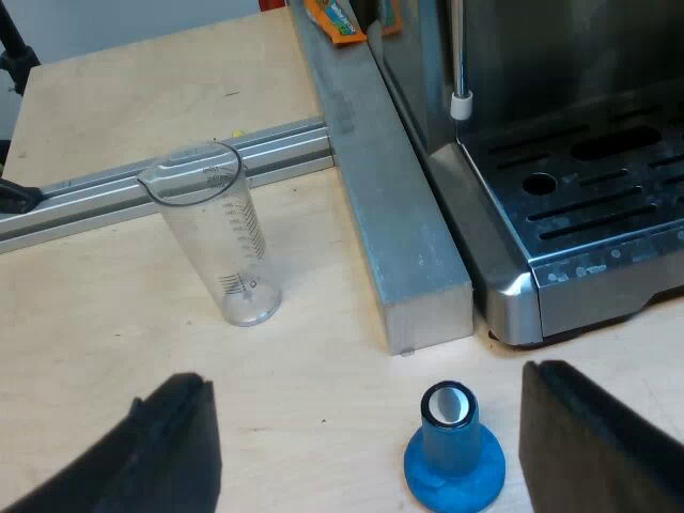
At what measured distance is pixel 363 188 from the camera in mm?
410

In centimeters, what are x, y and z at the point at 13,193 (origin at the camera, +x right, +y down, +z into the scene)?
(-24.4, -5.7, 47.4)

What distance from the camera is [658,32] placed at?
15.58 inches

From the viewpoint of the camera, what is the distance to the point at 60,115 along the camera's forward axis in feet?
2.02

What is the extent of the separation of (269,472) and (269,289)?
114 mm

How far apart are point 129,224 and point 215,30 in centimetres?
28.2

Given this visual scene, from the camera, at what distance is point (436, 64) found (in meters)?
0.38

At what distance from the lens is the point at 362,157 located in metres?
0.43

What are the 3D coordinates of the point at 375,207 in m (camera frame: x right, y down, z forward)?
(0.015, -0.040, 0.397)

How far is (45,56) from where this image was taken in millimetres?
1191

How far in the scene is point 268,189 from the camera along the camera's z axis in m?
0.50

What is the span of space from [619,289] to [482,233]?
0.256ft

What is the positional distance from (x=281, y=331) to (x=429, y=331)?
97mm

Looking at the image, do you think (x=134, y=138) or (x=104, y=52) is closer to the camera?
(x=134, y=138)

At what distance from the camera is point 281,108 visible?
0.57 metres

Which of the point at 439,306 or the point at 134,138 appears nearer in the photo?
the point at 439,306

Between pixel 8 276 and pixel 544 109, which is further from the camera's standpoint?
pixel 8 276

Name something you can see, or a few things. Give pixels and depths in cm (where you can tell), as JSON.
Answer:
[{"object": "thinner rail", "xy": [128, 187], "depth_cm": 48.4}, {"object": "thick aluminium beam", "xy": [401, 223], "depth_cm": 38.5}, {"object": "blue tamper", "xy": [453, 453], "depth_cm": 29.1}, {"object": "espresso machine", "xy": [577, 223], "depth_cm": 35.7}, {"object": "pale wooden table", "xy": [96, 331], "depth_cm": 43.4}, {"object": "clear measuring glass", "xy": [219, 241]}]
